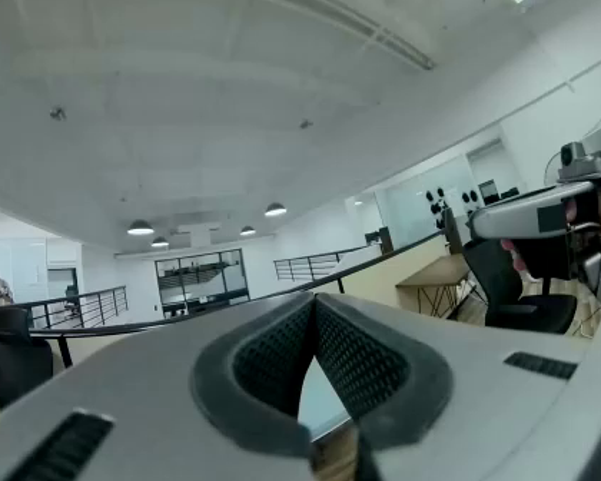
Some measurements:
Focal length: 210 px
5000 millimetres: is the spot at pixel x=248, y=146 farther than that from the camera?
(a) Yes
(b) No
(b)
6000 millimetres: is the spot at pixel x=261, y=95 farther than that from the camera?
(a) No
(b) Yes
(a)
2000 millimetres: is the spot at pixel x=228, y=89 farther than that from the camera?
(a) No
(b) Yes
(b)
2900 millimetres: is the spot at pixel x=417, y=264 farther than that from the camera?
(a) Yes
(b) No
(b)
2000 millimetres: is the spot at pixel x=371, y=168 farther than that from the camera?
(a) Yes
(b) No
(a)
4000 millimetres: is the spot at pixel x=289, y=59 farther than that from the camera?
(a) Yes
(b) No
(b)
